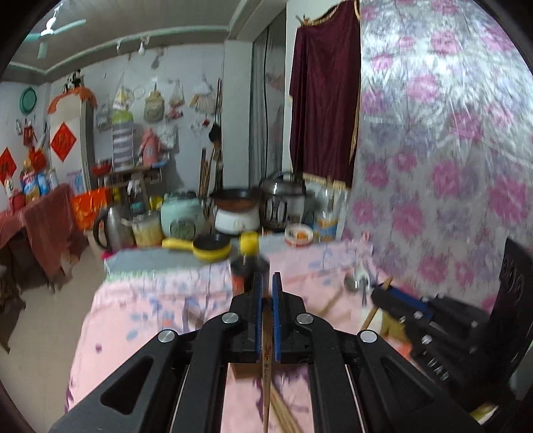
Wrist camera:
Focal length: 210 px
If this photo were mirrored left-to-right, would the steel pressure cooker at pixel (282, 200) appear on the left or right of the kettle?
Left.
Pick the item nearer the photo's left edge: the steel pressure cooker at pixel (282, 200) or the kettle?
The kettle.
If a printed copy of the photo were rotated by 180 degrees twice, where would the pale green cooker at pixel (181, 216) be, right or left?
Left.
